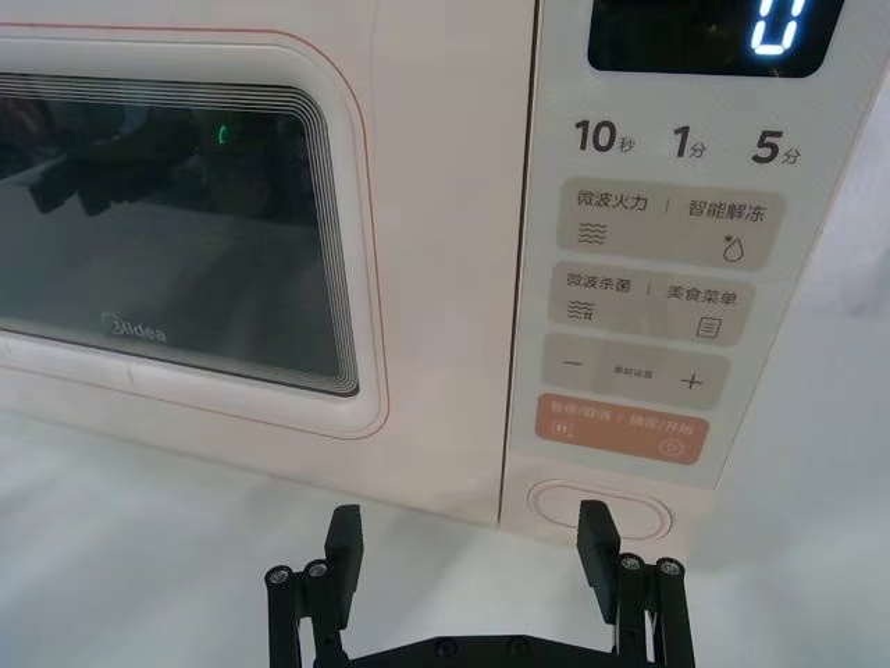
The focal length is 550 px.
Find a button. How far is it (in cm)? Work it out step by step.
Location: (654, 375)
Edge pixels: (544, 358), (724, 385)
Size in the image = √((724 - 544)² + (385 - 358)²) = 182 px
Physical size ≈ 5.8 cm
Distance = focal length × physical size / size in the image = 550 × 5.8 / 182 = 17.5 cm
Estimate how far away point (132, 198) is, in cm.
20.5
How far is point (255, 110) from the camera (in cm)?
17.0
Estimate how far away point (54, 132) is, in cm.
19.6
